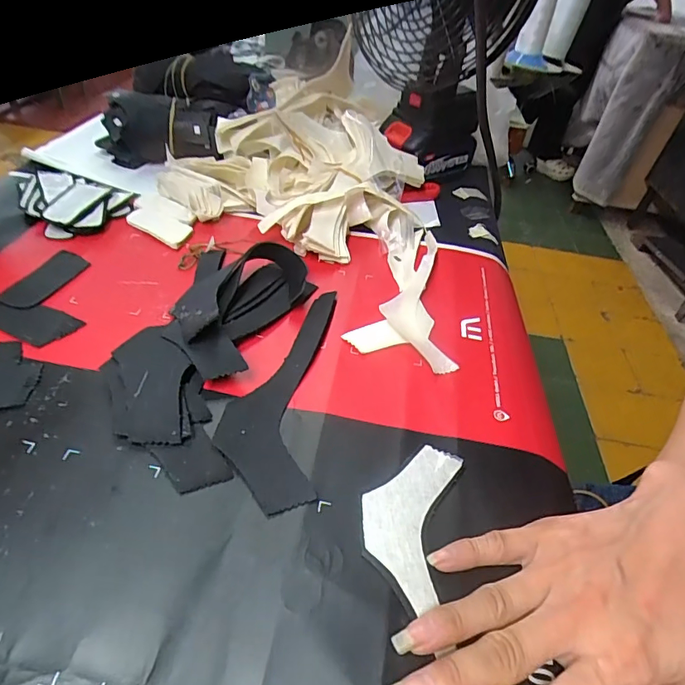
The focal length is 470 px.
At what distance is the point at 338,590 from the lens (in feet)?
0.732

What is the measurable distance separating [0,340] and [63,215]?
145 millimetres

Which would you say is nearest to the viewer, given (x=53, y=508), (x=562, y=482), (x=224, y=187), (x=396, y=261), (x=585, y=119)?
(x=53, y=508)

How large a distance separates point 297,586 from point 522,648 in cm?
10.1

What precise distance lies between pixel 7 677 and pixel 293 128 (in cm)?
46.0

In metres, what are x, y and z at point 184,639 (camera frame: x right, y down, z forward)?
(-0.069, 0.129, 0.204)

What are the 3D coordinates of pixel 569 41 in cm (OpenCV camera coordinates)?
(37.1, -49.4, 76.8)

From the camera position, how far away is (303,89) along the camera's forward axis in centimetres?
52.3

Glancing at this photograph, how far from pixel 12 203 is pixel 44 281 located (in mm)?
129

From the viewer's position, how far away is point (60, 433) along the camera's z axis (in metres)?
0.266

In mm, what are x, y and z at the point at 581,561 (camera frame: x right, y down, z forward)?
(112, 102, 219)

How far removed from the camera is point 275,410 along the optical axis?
295 millimetres

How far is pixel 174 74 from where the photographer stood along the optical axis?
566mm

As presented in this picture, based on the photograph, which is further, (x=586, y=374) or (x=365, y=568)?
(x=586, y=374)

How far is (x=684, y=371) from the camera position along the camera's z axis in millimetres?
1503

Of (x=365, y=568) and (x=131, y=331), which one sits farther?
(x=131, y=331)

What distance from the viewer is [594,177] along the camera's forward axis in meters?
2.008

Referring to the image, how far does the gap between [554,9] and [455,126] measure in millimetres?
323

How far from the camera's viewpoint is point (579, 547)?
0.737 ft

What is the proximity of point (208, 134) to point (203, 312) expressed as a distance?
28.2 centimetres

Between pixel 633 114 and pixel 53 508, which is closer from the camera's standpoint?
pixel 53 508

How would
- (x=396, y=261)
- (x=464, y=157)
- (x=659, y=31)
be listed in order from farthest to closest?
(x=659, y=31), (x=464, y=157), (x=396, y=261)

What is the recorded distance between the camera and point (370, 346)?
13.57 inches
